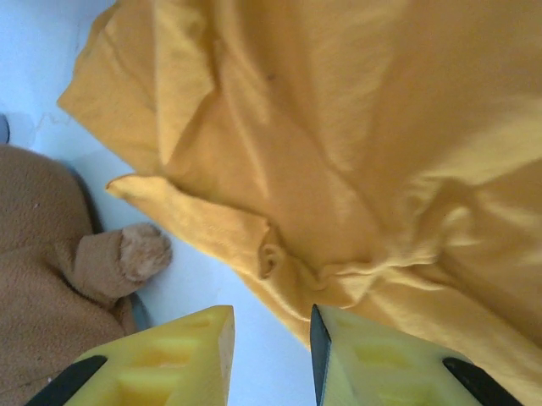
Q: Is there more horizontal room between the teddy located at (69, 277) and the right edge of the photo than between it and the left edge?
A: yes
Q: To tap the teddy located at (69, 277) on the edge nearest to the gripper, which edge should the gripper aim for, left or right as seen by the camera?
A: right
